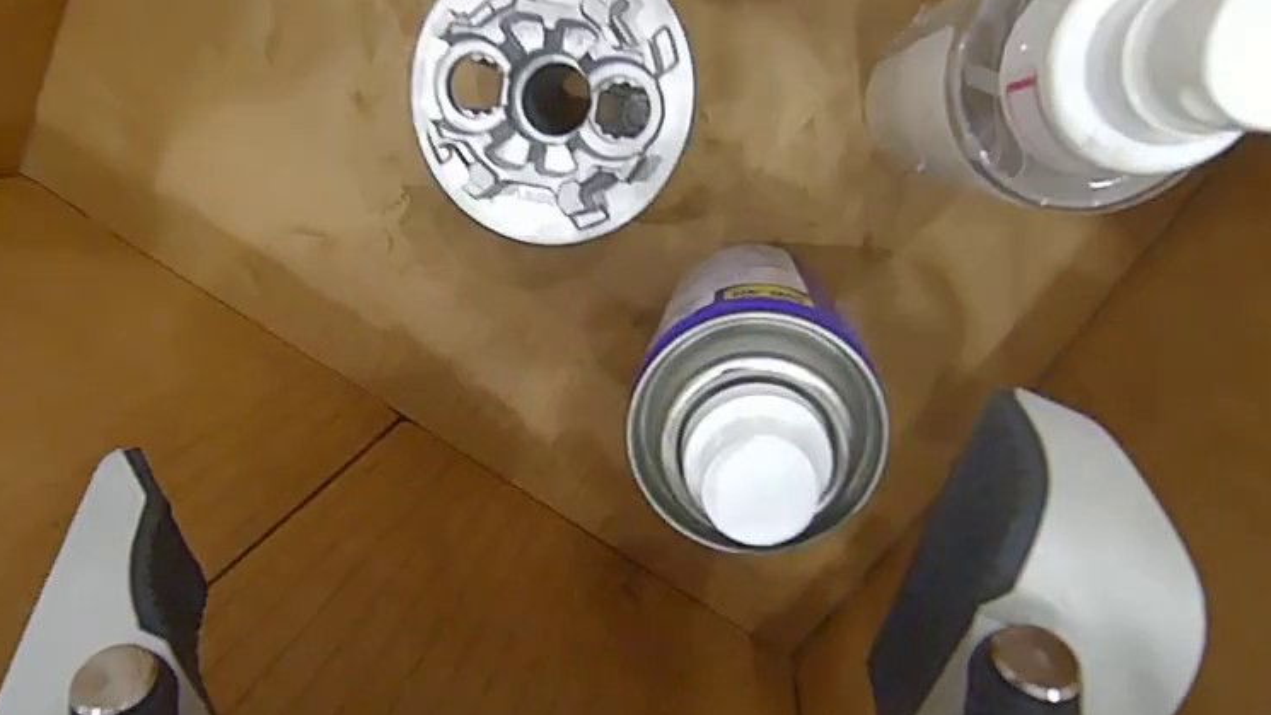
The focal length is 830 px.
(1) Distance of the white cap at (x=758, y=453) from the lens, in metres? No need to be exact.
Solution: about 0.13 metres
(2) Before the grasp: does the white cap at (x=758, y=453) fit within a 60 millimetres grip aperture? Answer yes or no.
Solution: yes
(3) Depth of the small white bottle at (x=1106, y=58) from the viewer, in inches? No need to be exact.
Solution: about 4 inches
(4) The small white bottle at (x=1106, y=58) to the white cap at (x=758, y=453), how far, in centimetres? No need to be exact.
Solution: about 7 centimetres
